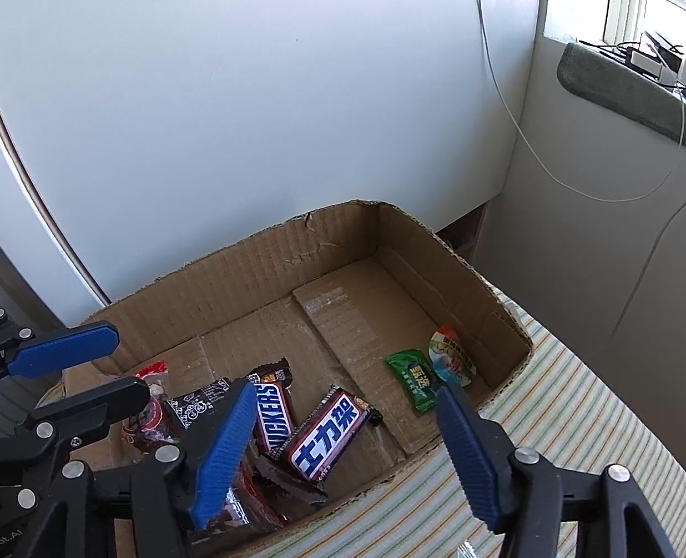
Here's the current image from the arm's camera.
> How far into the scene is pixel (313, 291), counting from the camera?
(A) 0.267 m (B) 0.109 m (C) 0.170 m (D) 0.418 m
A
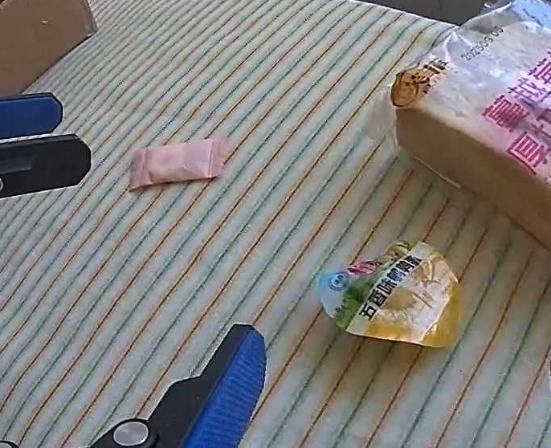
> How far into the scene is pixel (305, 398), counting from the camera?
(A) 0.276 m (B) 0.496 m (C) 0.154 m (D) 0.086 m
C
